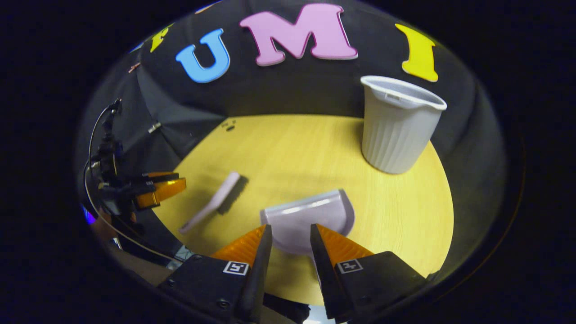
What's the distance to the lilac dustpan located at (310, 216) from the camera position? 311 millimetres
The spot at (250, 104) farther than the spot at (293, 138) by? 91 millimetres
Which is nearer to the camera, would you say: the spot at (240, 139) or the spot at (395, 132)? the spot at (395, 132)
how far away is the white ribbed garbage bin located at (396, 130) from the camera in this shot 241 millimetres
Is it the case that the spot at (325, 71) lies farther from the camera than the spot at (324, 200)? Reply YES or NO. YES
Say the depth of the spot at (307, 97). 534 millimetres
Say how far the lilac dustpan located at (310, 216) is from the white ribbed garbage bin located at (396, 130). 294 millimetres
